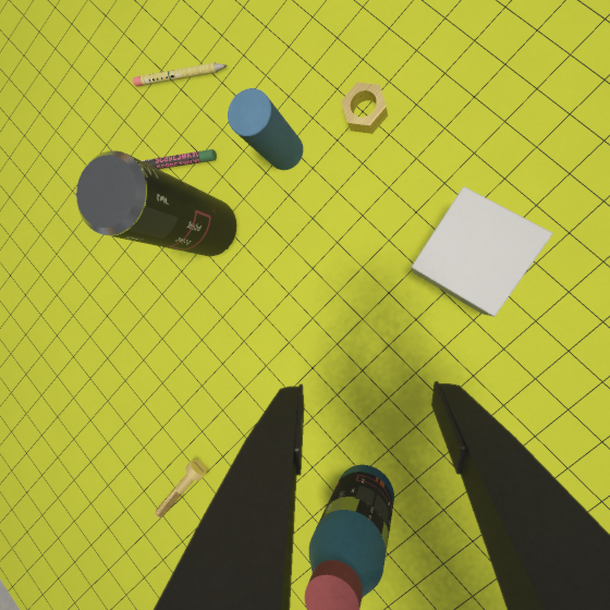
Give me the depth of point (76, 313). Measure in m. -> Roughly 0.427 m
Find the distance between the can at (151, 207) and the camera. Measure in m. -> Roughly 0.257 m
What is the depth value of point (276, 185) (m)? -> Roughly 0.364 m
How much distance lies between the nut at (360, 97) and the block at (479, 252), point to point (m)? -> Roughly 0.168 m
